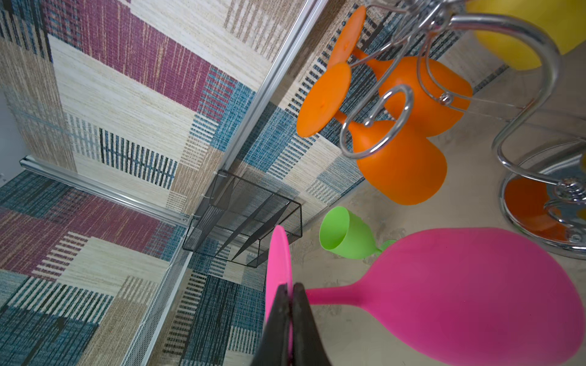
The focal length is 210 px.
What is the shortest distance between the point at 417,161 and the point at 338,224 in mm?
232

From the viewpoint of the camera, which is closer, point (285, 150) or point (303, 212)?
point (285, 150)

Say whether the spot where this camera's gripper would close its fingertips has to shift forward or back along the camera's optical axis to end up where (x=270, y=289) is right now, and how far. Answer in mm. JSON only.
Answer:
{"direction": "forward", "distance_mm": 34}

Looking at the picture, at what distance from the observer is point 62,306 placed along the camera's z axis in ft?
1.907

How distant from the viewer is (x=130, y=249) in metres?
0.737

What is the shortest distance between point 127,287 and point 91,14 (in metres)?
0.706

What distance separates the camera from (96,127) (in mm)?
578

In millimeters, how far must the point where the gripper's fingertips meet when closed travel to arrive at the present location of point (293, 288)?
7

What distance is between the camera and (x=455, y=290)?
4.34 inches

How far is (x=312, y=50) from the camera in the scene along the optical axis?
434 mm

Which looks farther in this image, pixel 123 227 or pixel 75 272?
pixel 123 227

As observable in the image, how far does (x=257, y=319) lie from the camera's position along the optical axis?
33.61 inches

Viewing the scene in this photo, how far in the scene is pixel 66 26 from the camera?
16.11 inches

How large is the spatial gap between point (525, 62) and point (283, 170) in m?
0.536

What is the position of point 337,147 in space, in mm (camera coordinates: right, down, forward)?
(138, -91, 597)

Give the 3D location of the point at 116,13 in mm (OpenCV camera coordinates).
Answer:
(-332, -298, 393)

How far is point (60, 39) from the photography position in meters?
0.427

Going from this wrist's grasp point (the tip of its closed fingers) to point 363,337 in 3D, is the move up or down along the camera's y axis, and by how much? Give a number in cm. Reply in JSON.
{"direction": "down", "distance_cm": 25.4}

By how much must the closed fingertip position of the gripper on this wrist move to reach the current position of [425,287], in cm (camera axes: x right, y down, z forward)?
(7.5, 0.5, 1.9)

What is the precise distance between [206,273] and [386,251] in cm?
86.1

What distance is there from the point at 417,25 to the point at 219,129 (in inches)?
20.17

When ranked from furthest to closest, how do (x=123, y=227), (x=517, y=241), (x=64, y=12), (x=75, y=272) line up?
(x=123, y=227), (x=75, y=272), (x=64, y=12), (x=517, y=241)

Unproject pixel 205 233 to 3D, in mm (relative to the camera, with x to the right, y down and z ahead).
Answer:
(-272, 160, 667)

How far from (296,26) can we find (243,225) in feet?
2.135

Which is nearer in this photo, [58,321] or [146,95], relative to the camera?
[146,95]

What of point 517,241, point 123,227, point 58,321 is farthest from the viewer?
point 123,227

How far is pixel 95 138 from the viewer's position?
1.990ft
